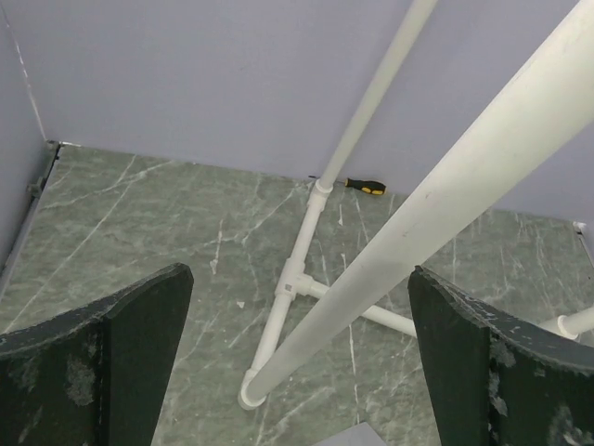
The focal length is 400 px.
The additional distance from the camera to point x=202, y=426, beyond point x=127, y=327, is 0.43 meters.
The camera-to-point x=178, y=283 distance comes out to 0.14 meters.
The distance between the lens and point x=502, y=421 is 0.07 meters.
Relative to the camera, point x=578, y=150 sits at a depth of 0.75 meters.
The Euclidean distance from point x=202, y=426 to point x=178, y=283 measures 0.47 meters.
